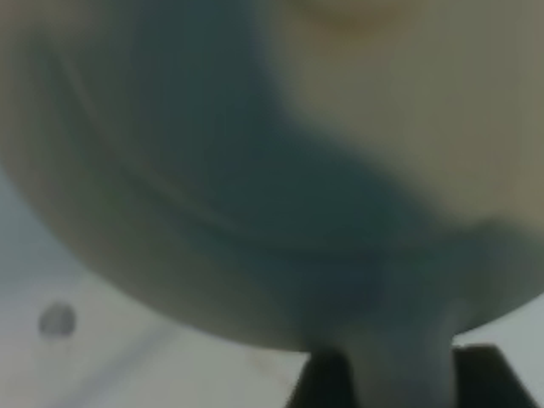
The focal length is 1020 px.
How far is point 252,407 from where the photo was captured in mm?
252

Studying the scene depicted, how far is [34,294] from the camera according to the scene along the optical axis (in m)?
0.196

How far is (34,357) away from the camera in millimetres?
204

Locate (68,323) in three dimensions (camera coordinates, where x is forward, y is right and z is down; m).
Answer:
(0.205, -0.039, 0.023)

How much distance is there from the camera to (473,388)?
10.4 centimetres

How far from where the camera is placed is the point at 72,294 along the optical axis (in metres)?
0.202

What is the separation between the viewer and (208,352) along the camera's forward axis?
0.767ft

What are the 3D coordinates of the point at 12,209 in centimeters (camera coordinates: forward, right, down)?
(18.4, -4.5, 0.1)

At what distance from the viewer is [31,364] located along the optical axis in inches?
8.02

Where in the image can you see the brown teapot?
(320, 33)

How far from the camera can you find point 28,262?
0.627 feet
